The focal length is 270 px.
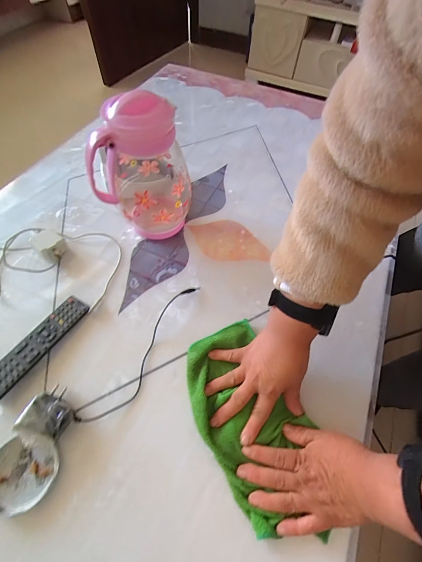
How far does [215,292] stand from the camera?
0.482 metres

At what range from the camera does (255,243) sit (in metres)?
0.541

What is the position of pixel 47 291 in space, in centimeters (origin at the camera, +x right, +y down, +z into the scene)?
(-28.6, 1.8, 47.7)

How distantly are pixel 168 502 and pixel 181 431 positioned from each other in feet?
0.252

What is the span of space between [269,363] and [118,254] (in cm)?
33.4

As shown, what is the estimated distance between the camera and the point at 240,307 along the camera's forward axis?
1.547 ft

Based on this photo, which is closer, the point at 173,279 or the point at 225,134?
the point at 173,279

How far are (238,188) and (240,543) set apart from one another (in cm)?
60.4

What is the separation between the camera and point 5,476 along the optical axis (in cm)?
33.2

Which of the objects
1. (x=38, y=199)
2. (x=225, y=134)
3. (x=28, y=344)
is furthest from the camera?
(x=225, y=134)

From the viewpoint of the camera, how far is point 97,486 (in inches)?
13.05

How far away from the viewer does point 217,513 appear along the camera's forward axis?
32.9cm

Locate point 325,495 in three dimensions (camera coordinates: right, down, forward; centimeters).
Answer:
(13.1, 24.6, 31.2)

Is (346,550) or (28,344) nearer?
(346,550)

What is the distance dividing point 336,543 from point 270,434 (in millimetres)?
127

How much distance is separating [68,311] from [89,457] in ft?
0.693

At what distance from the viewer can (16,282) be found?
1.543ft

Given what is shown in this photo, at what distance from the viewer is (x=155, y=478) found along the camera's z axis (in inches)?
13.41

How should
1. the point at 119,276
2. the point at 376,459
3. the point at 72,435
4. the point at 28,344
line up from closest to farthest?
1. the point at 376,459
2. the point at 72,435
3. the point at 28,344
4. the point at 119,276

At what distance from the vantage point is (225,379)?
0.387 metres

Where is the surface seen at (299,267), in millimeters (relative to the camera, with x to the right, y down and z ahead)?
(93, -14, 284)

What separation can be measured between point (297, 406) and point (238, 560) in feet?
0.591

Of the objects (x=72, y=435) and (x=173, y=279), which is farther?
(x=173, y=279)
